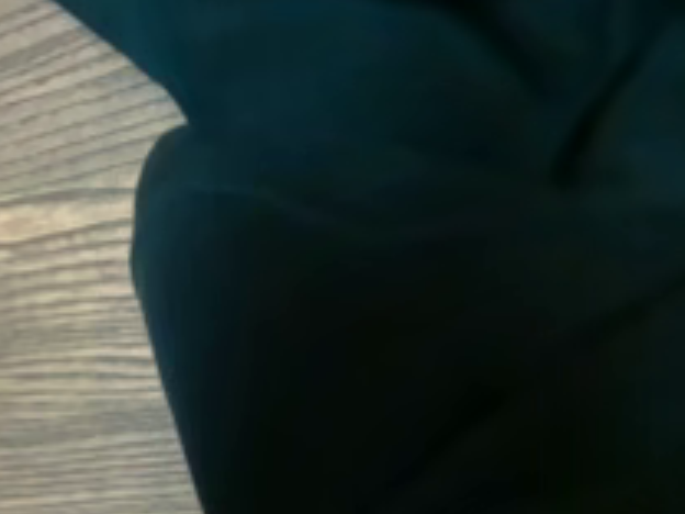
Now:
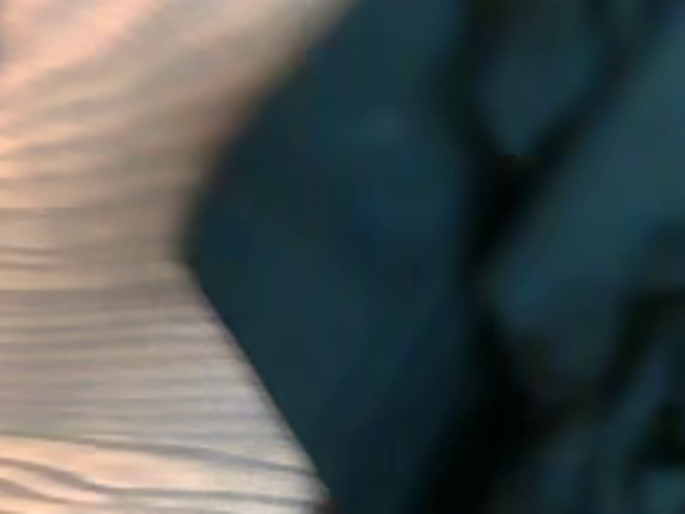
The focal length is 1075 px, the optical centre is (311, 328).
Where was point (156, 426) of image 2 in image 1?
[36, 179]
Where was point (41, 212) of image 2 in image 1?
out of view
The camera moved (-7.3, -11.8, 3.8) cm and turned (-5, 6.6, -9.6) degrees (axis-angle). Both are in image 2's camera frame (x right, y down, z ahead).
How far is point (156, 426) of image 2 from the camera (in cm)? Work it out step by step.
Same point in image 1: (36, 179)
Lens distortion: small
Without the rotation = (36, 179) rotated by (5, -6.6, 9.6) degrees = (-68, 18)
Parallax in y = 18 - 426 = -408 px
Pixels from centre = 18 - 328 = -310 px
Depth = (focal length * move down - pixels from centre * move ahead) / parallax = (1075 * (-11.8) - (-310) * 3.8) / (-408) = (-12685 - (-1178)) / (-408) = -11507 / (-408) = 28.2 cm
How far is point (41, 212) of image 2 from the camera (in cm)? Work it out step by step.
Same point in image 1: out of view, so can't triangulate
Depth by eye ~ 27.2 cm
